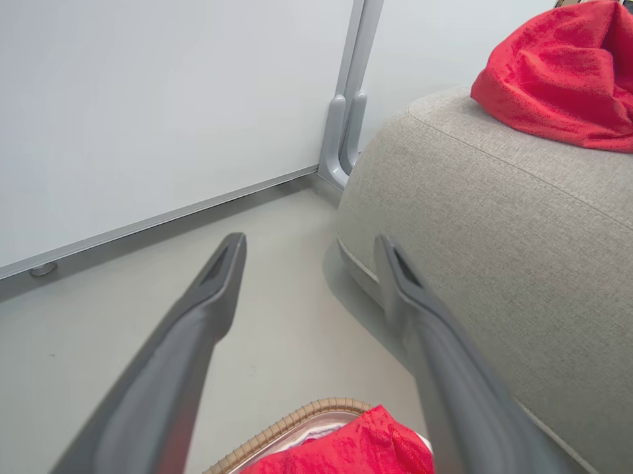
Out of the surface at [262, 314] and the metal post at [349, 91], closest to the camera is the surface at [262, 314].
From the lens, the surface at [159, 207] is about 0.516 meters away.
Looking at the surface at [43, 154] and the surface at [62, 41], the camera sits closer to the surface at [62, 41].
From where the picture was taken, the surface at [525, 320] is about 0.319 meters away.
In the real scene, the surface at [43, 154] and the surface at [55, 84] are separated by 0.087 meters, point to point.
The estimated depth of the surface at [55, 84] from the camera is 0.324 meters.
